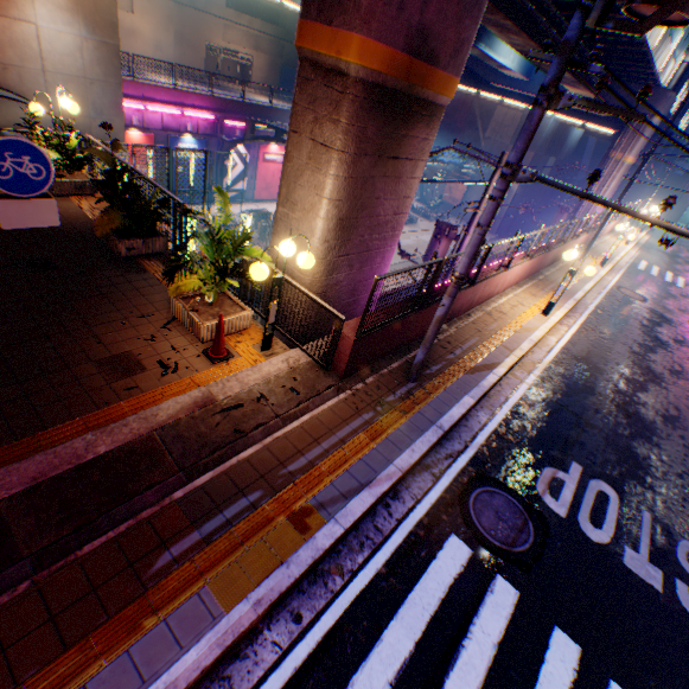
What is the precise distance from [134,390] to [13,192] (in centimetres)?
286

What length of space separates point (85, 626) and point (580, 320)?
1520cm

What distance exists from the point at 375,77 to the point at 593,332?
1144cm

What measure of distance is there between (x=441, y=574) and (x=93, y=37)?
74.9 feet

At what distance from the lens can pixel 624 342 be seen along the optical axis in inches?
513

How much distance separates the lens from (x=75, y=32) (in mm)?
15661

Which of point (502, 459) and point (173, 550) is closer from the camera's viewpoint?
point (173, 550)

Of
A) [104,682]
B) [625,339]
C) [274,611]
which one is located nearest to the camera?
[104,682]

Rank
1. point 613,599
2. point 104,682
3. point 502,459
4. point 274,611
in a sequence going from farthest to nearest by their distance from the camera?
point 502,459
point 613,599
point 274,611
point 104,682

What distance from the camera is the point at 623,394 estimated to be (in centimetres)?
1006

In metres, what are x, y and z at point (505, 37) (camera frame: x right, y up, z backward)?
(7.46, 14.19, -17.42)

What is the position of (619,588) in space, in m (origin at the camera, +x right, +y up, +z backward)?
(3.98, -3.53, -5.45)

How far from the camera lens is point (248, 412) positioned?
5871mm

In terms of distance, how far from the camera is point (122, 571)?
13.0 feet

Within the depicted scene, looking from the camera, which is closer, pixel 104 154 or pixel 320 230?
pixel 320 230

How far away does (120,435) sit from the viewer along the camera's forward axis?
4891 mm

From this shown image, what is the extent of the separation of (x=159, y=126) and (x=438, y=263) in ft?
79.3

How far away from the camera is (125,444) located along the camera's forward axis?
483 cm

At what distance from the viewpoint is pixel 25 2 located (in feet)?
46.9

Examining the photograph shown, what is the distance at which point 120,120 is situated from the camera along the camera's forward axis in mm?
18436

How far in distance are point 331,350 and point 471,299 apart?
573 cm

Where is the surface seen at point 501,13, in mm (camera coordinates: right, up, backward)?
(5814, 12271, -13981)

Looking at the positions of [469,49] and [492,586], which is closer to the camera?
[492,586]
